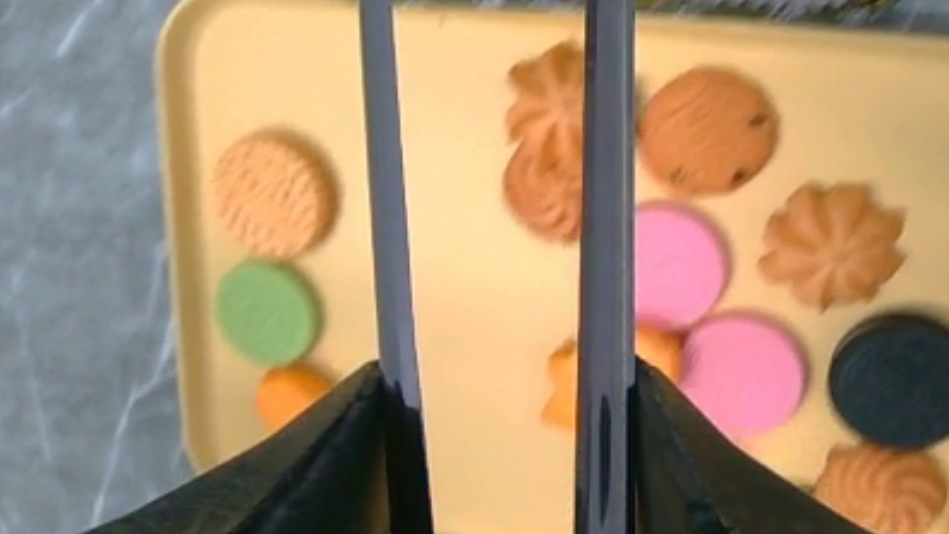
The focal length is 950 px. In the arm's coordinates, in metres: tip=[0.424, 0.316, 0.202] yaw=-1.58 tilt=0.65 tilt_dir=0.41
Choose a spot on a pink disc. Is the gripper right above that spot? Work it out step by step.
Pink disc: pixel (681, 255)
Spot straight below the gripper: (686, 177)
Gap right in the picture: about -0.001 m
Gap up in the picture: about -0.026 m
Picture right, in the arm's axes = (cos(yaw), sin(yaw)) = (cos(-1.58), sin(-1.58)) = (-0.009, -1.000)
Picture up, in the arm's axes = (-sin(yaw), cos(yaw)) = (1.000, -0.009)
Move = gap right * picture right + gap up * picture up = -0.001 * (-0.009, -1.000) + (-0.026) * (1.000, -0.009) = (-0.026, 0.001) m
Goal = tip + move = (0.424, 0.316) + (-0.026, 0.001) = (0.398, 0.317) m
Length of the move = sqrt((-0.026)^2 + 0.001^2) = 0.026 m
Lined up (within 0.02 m)? 0.026 >= 0.02, so no
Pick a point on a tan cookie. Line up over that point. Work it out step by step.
Tan cookie: pixel (708, 130)
Spot straight below the gripper: (686, 177)
Gap right in the picture: about 0.007 m
Gap up in the picture: about 0.016 m
Picture right, in the arm's axes = (cos(yaw), sin(yaw)) = (cos(-1.58), sin(-1.58)) = (-0.009, -1.000)
Picture up, in the arm's axes = (-sin(yaw), cos(yaw)) = (1.000, -0.009)
Move = gap right * picture right + gap up * picture up = 0.007 * (-0.009, -1.000) + 0.016 * (1.000, -0.009) = (0.016, -0.007) m
Goal = tip + move = (0.424, 0.316) + (0.016, -0.007) = (0.440, 0.309) m
Length of the move = sqrt(0.016^2 + (-0.007)^2) = 0.017 m
Lined up already (within 0.02 m)? 0.017 < 0.02, so yes
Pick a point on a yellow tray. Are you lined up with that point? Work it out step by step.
Yellow tray: pixel (943, 123)
Spot straight below the gripper: (686, 177)
Gap right in the picture: about 0.077 m
Gap up in the picture: about 0.021 m
Picture right, in the arm's axes = (cos(yaw), sin(yaw)) = (cos(-1.58), sin(-1.58)) = (-0.009, -1.000)
Picture up, in the arm's axes = (-sin(yaw), cos(yaw)) = (1.000, -0.009)
Move = gap right * picture right + gap up * picture up = 0.077 * (-0.009, -1.000) + 0.021 * (1.000, -0.009) = (0.020, -0.077) m
Goal = tip + move = (0.424, 0.316) + (0.020, -0.077) = (0.444, 0.239) m
Length of the move = sqrt(0.020^2 + (-0.077)^2) = 0.080 m
Lined up (within 0.02 m)? 0.080 >= 0.02, so no
